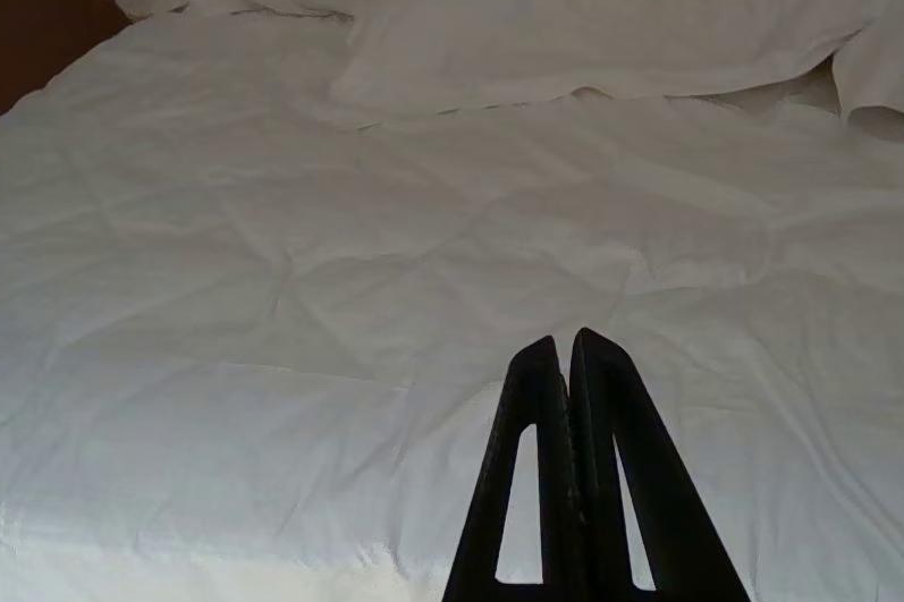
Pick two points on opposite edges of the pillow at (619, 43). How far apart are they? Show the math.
Actual size ≈ 58.6 cm
Endpoints: (352, 43), (841, 43)
Size in the image = 841 - 352 = 489 px
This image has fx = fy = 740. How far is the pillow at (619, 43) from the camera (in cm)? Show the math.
Distance = focal length · actual size / size in the image = 740 · 58.6 / 489 = 88.7 cm
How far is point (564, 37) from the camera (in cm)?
88.6
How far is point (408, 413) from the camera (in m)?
0.537
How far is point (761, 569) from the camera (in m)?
0.466
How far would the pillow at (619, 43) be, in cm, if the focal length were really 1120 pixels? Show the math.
Distance = focal length · actual size / size in the image = 1120 · 58.6 / 489 = 134.2 cm
